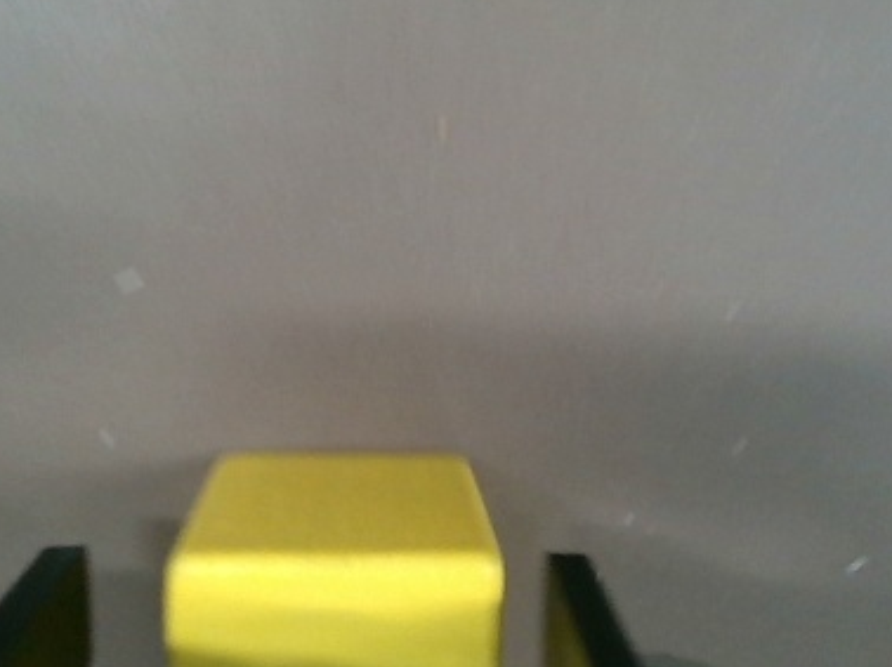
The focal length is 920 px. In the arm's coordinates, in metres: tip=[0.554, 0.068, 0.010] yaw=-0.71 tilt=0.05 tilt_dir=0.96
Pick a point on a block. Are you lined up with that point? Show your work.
Block: at (333, 604)
Spot straight below the gripper: (323, 587)
Error right in the image ≈ 0.004 m
Error up in the image ≈ 0.012 m
Image right, in the arm's axes = (cos(yaw), sin(yaw)) = (cos(-0.71), sin(-0.71)) = (0.758, -0.652)
Image up, in the arm's axes = (-sin(yaw), cos(yaw)) = (0.652, 0.758)
Move = error right * image right + error up * image up = 0.004 * (0.758, -0.652) + 0.012 * (0.652, 0.758) = (0.011, 0.006) m
New position = tip + move = (0.554, 0.068) + (0.011, 0.006) = (0.565, 0.074) m
Distance to move = sqrt(0.011^2 + 0.006^2) = 0.013 m
Lined up (within 0.02 m)? 0.013 < 0.02, so yes
